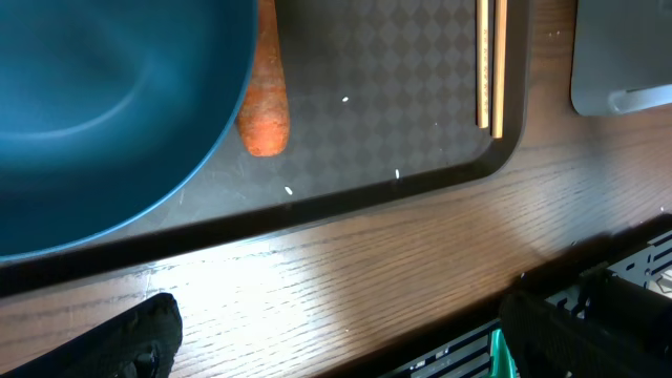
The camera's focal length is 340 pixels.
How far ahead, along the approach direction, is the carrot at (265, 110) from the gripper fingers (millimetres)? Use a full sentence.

The axial distance from the jaws to the carrot at (265, 110) is 105 mm.

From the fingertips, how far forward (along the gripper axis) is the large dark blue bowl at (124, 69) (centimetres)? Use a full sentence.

The remaining forward travel before the fingers are even with the large dark blue bowl at (124, 69) is 10.7 cm.

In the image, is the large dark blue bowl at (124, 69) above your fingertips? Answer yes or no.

Yes.

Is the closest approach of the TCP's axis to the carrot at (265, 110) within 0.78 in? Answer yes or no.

no

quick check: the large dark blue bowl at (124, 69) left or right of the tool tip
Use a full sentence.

With the gripper as reference, the large dark blue bowl at (124, 69) sits to the left.

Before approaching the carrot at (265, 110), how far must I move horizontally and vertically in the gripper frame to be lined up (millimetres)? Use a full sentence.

The in-plane displacement from the gripper axis to the carrot at (265, 110) amounts to 37 mm left and 32 mm up.

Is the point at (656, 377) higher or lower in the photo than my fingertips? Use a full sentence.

The point at (656, 377) is lower in the photo.

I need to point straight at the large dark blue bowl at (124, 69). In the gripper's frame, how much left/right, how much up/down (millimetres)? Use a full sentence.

The sideways and vertical offset from the gripper's axis to the large dark blue bowl at (124, 69) is 106 mm left and 52 mm up.

